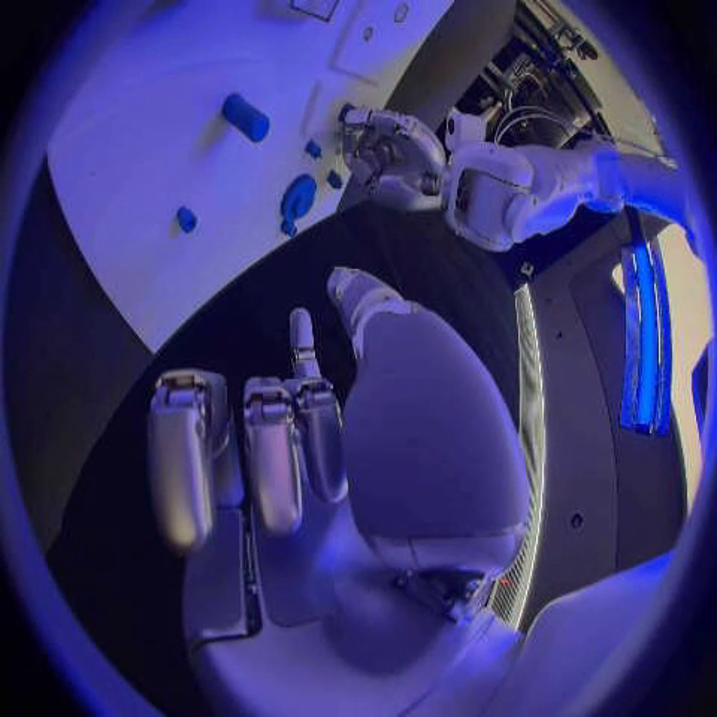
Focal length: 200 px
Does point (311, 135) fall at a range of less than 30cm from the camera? yes
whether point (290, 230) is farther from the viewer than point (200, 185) yes
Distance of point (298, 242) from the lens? Point (298, 242) sits about 35.3cm away.
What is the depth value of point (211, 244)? About 17.3cm.
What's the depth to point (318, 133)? The camera is 17.6cm from point (318, 133).
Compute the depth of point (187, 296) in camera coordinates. 18.6cm from the camera.
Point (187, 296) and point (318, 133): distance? I'd say 21.5cm.
